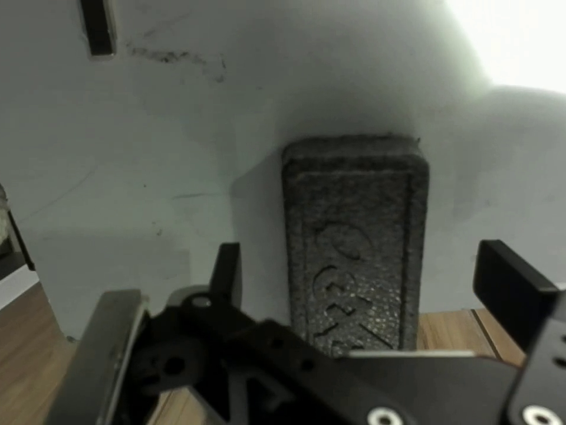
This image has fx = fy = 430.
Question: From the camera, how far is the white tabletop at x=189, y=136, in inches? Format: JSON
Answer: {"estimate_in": 7.1}

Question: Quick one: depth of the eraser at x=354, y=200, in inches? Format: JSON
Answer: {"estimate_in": 6.2}

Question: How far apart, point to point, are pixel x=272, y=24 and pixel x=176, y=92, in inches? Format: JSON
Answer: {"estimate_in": 1.8}

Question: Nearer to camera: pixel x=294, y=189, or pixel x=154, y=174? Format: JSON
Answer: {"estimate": "pixel x=294, y=189"}

